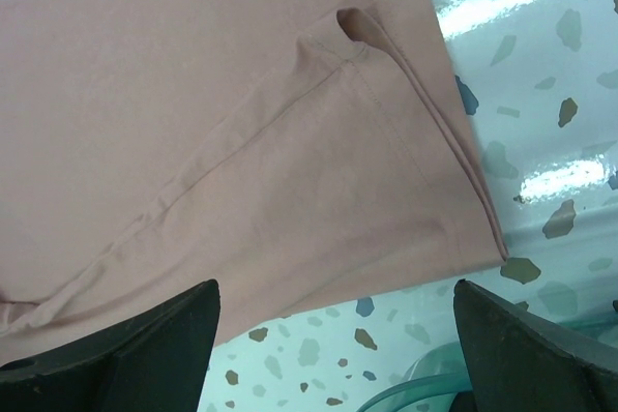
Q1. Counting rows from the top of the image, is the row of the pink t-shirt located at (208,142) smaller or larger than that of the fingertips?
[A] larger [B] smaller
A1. [B] smaller

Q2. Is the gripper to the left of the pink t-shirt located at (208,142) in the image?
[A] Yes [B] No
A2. [B] No

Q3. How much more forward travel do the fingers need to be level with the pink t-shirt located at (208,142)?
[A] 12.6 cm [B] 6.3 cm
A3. [A] 12.6 cm

